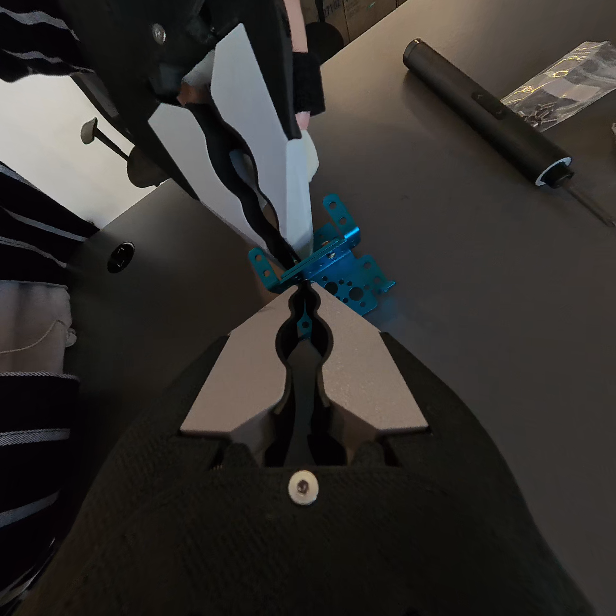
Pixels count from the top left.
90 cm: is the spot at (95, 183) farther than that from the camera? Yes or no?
yes

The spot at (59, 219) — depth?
26.9 cm

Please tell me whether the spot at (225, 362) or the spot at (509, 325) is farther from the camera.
the spot at (509, 325)

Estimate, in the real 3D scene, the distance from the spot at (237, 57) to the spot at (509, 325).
16.5 cm

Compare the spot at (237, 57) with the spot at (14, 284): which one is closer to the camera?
the spot at (237, 57)

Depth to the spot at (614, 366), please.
10.6 cm

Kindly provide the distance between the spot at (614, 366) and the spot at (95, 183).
261.6 cm

